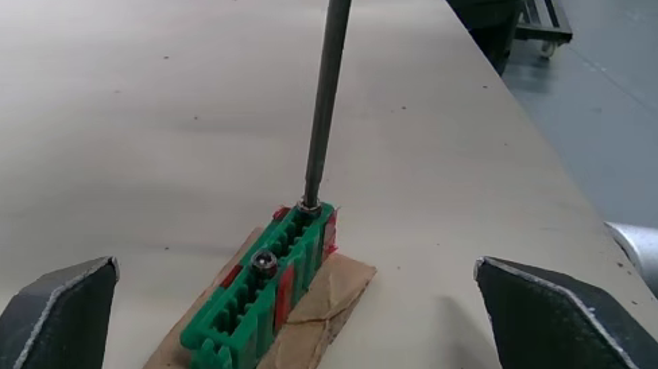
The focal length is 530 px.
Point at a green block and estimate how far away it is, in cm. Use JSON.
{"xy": [233, 330], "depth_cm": 9.4}
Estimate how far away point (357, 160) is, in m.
0.151
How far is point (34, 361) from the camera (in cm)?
6.5
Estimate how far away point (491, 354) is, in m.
0.103
